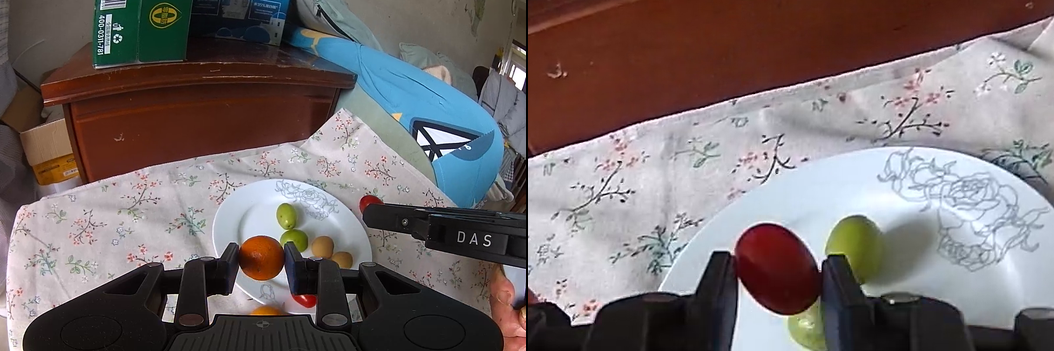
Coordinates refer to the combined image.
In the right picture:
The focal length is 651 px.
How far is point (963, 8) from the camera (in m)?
0.39
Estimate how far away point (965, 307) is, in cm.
27.0
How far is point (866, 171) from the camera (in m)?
0.35
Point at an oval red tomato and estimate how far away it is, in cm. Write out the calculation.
Position in the image: (777, 267)
Edges: (745, 232), (809, 306)
Size in pixels = sqrt((809 - 745)**2 + (306 - 232)**2) = 98 px
Real size ~ 2.2 cm
Depth = focal length * real size / size in pixels = 651 * 2.2 / 98 = 14.6 cm
